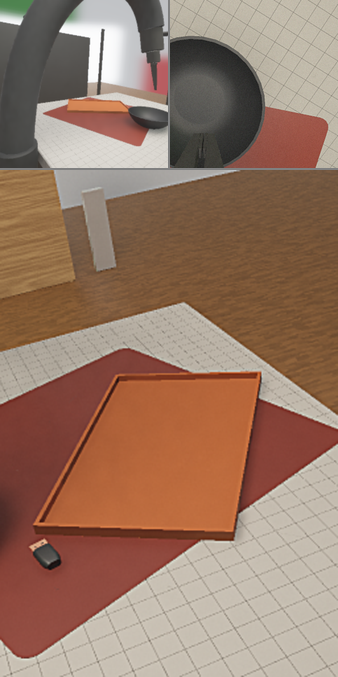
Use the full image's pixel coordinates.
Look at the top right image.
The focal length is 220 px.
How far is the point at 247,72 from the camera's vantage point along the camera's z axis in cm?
23.2

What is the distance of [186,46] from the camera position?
0.223 m

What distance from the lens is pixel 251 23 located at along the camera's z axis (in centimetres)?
25.8

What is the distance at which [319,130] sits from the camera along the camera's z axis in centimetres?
28.9

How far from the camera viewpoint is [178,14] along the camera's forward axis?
24.6cm

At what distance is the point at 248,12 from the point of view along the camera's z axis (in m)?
0.255

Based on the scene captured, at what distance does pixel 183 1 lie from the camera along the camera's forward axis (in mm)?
245

